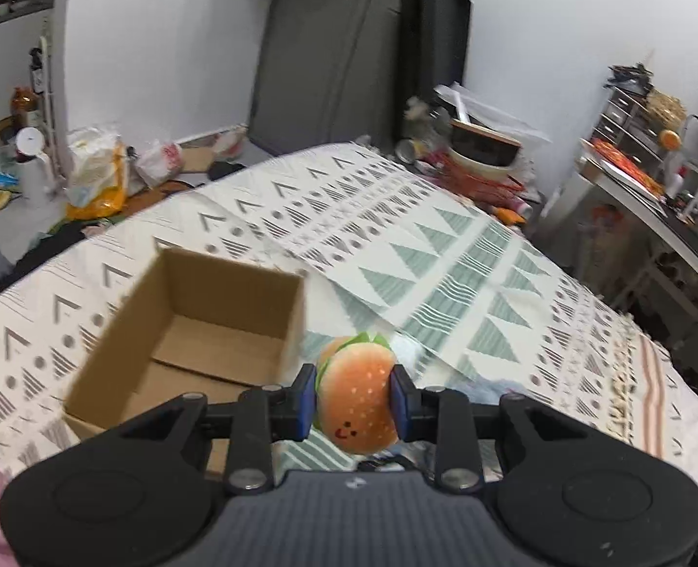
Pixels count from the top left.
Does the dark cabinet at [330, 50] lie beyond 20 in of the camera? Yep
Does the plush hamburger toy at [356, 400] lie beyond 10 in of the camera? Nope
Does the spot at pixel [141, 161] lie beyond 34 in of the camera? Yep
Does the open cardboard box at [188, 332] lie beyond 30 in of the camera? Nope
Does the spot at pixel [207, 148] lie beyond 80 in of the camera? Nope
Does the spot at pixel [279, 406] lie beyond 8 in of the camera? Nope
